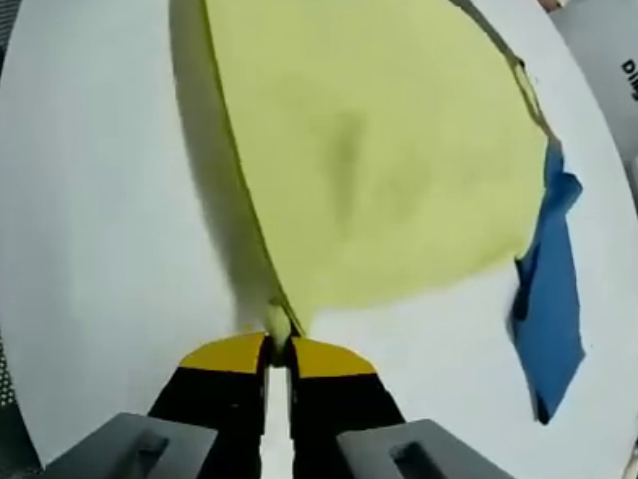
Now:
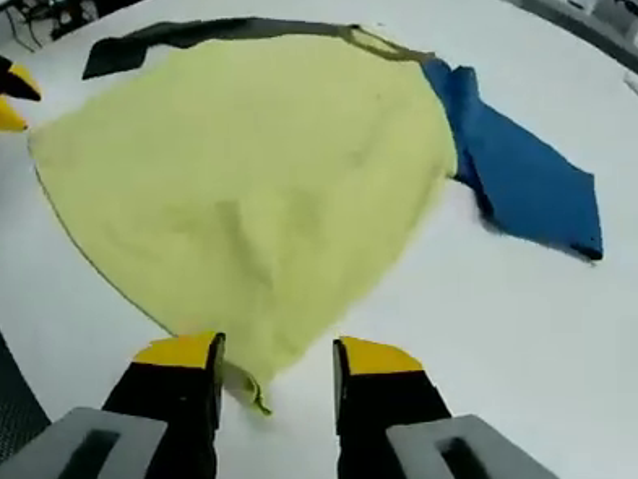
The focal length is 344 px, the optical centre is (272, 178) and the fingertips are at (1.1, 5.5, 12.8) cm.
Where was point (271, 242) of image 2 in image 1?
[372, 181]
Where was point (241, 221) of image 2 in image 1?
[360, 140]
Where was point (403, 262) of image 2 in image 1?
[447, 294]
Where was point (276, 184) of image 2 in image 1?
[399, 138]
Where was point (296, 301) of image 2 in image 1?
[364, 249]
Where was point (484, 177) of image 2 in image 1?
[534, 283]
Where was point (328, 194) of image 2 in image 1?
[433, 183]
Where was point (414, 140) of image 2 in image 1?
[511, 203]
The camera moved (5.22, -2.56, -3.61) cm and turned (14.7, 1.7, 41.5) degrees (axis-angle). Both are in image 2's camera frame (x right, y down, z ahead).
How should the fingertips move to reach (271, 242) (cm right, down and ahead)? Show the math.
Same point in image 1: (372, 181)
Lens distortion: small
With the camera's turn undone = (372, 181) rotated by (-14.7, -1.7, -41.5) degrees = (370, 198)
Parallax in x = 370 - 271 = 99 px
Pixels from centre = 370 - 272 = 98 px
Depth = (focal length * move right - pixels from centre * move ahead) / parallax = (344 * 5.22 - 98 * (-3.61)) / 99 = (1795.68 - (-353.78)) / 99 = 2149.46 / 99 = 21.7 cm
Right of the camera = (x - centre x) * depth / focal length = (271 - 272) * 21.7 / 344 = -0.1 cm
Down from the camera = (y - centre y) * depth / focal length = (242 - 178) * 21.7 / 344 = 4.0 cm
Offset = (right, down, depth) - fingertips = (-0.1, 4.0, 21.7) - (1.1, 5.5, 12.8) = (-1.2, -1.5, 8.9) cm
Between the fingers? no
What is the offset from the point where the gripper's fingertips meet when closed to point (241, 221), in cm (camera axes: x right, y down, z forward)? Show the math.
Same point in image 1: (360, 140)
Lens distortion: small
With the camera's turn undone = (360, 140) rotated by (-14.7, -1.7, -41.5) degrees = (333, 177)
Parallax in x = 333 - 241 = 92 px
Pixels from centre = 333 - 272 = 61 px
Depth = (focal length * move right - pixels from centre * move ahead) / parallax = (344 * 5.22 - 61 * (-3.61)) / 92 = (1795.68 - (-220.21)) / 92 = 2015.89 / 92 = 21.9 cm
Right of the camera = (x - centre x) * depth / focal length = (241 - 272) * 21.9 / 344 = -2.0 cm
Down from the camera = (y - centre y) * depth / focal length = (221 - 178) * 21.9 / 344 = 2.7 cm
Offset = (right, down, depth) - fingertips = (-2.0, 2.7, 21.9) - (1.1, 5.5, 12.8) = (-3.1, -2.8, 9.1) cm
Between the fingers? no
